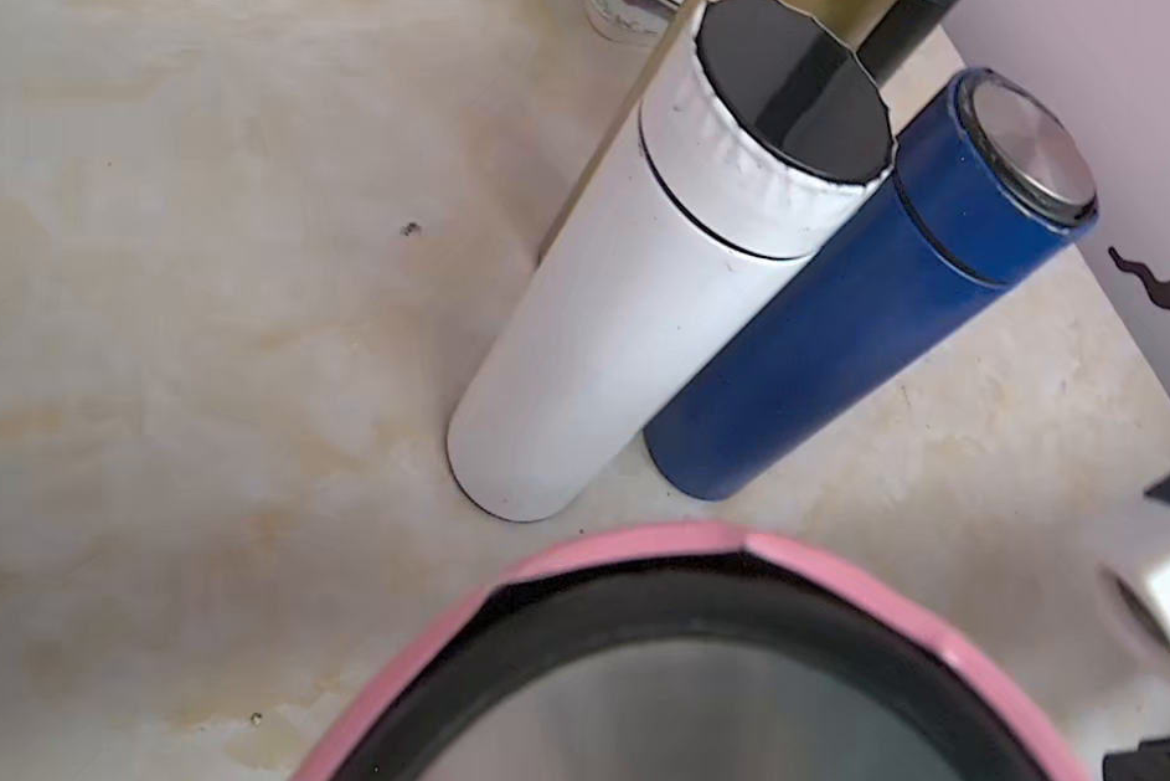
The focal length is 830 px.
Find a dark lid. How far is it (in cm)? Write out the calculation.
Pixel: (794, 88)
Edge pixels: (702, 8), (886, 165)
Apparent span = sqrt((886 - 702)**2 + (165 - 8)**2) = 242 px
Real span ~ 6.0 cm
Distance from the camera = focal length * real span / apparent span = 830 * 6.0 / 242 = 20.6 cm
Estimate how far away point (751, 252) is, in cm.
21.6
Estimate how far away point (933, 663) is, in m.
0.07
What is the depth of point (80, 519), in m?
0.28
